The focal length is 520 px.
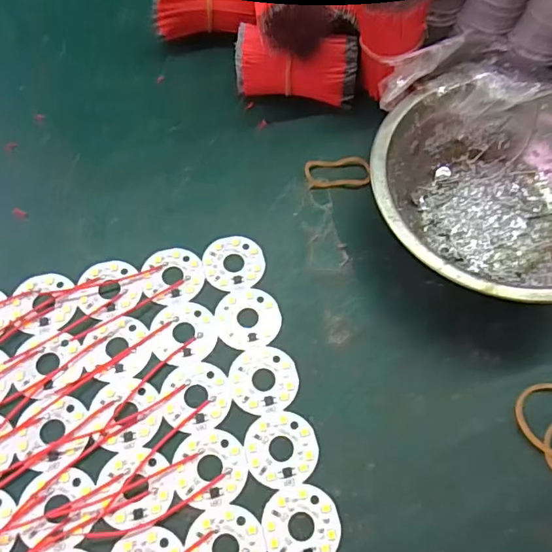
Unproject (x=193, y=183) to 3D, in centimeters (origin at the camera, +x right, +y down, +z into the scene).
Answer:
(-4.5, -5.0, 28.2)

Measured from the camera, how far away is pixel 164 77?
1.041ft

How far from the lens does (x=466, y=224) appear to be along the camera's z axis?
0.270 meters

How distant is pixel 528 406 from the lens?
0.760 feet

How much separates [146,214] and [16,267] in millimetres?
69

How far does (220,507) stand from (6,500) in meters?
0.086

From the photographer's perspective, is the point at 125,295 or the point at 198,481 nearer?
the point at 198,481

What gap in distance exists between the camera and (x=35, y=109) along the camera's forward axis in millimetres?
304

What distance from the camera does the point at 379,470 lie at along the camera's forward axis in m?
0.218

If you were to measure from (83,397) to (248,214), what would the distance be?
12.1 cm

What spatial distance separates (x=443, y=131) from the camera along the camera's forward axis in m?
0.283

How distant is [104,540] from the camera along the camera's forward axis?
0.202 m

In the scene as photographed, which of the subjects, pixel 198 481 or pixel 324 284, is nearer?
pixel 198 481

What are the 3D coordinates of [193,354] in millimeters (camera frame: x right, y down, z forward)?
(-38, 36, 238)

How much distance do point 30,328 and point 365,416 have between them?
0.159 meters

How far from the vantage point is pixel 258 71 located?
0.971 feet

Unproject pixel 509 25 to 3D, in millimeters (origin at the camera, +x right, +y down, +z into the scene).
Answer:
(129, -138, 286)

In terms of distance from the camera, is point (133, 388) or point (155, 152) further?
point (155, 152)

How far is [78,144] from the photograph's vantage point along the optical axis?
0.962 ft

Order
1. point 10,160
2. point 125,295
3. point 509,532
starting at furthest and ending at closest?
1. point 10,160
2. point 125,295
3. point 509,532

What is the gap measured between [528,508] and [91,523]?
0.177 m

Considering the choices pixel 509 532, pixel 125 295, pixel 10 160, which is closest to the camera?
pixel 509 532

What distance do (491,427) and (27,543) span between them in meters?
0.196
